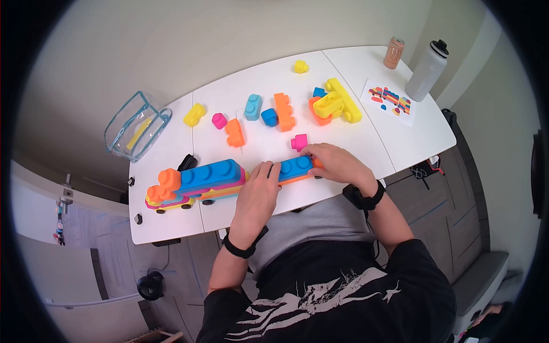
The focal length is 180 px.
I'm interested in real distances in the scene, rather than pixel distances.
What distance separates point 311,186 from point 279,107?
251mm

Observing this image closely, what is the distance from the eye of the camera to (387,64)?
55.1 cm

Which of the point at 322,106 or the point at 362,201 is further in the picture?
the point at 322,106

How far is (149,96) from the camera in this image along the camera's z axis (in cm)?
45.5

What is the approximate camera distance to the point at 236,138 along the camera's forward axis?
1.638ft

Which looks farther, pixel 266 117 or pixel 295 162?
pixel 266 117

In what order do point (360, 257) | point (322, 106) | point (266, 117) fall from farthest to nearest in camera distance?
point (266, 117), point (322, 106), point (360, 257)

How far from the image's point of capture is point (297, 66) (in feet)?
1.855

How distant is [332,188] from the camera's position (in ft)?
1.474

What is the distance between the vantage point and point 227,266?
0.329 meters

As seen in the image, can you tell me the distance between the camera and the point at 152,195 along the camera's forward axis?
1.248ft

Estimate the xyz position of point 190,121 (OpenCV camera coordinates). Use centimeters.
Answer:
(-31.6, -18.9, 55.1)

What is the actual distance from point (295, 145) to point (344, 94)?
9.46 inches

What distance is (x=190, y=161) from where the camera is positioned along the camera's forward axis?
0.525 metres

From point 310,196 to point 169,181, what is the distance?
345 millimetres

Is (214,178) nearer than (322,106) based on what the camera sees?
Yes

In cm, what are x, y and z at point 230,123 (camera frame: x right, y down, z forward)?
(-14.6, -15.5, 51.1)

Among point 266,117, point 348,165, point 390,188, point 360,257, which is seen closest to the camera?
point 348,165

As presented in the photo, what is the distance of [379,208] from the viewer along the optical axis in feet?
1.082

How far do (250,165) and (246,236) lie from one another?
24.2cm

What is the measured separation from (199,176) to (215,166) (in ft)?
0.140

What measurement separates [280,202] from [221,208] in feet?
0.572

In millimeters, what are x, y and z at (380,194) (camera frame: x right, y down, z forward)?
(215, 43, 324)
